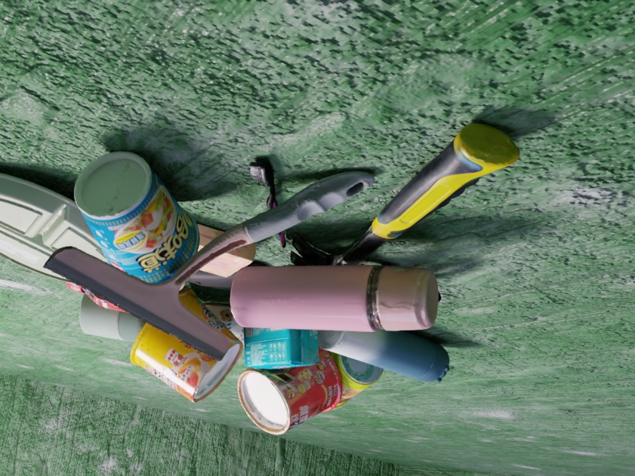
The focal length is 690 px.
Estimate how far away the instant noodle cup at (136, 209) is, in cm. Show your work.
Edges: (86, 166), (173, 274)
Actual size across the view ≈ 12.7 cm
Size in the image = sqrt((173 - 86)^2 + (274 - 166)^2) = 139 px
Distance from the camera = focal length * actual size / size in the image = 690 * 12.7 / 139 = 63.0 cm
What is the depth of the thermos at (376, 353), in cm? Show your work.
Edges: (321, 330), (448, 370)
Actual size across the view ≈ 19.0 cm
Size in the image = sqrt((448 - 321)^2 + (370 - 330)^2) = 133 px
Distance from the camera = focal length * actual size / size in the image = 690 * 19.0 / 133 = 98.6 cm
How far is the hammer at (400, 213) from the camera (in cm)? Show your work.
Edges: (298, 265), (506, 133)
Actual size across the view ≈ 21.8 cm
Size in the image = sqrt((506 - 298)^2 + (265 - 133)^2) = 246 px
Distance from the camera = focal length * actual size / size in the image = 690 * 21.8 / 246 = 61.1 cm
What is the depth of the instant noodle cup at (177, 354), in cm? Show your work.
Edges: (223, 306), (171, 388)
Actual size across the view ≈ 13.8 cm
Size in the image = sqrt((223 - 171)^2 + (388 - 306)^2) = 97 px
Distance from the camera = focal length * actual size / size in the image = 690 * 13.8 / 97 = 98.2 cm
